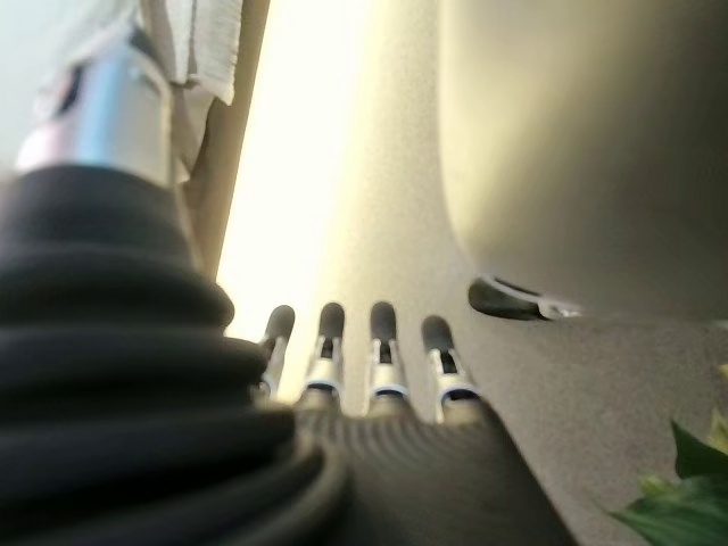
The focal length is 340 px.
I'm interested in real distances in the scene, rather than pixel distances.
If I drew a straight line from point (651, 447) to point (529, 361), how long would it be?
202 mm

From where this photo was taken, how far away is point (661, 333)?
502 mm

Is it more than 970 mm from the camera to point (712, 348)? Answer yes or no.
No

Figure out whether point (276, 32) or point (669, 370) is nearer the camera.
Point (669, 370)

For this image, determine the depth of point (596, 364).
531 mm

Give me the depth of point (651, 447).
502 mm

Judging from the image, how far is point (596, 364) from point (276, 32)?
774 mm

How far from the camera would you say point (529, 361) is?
565 mm

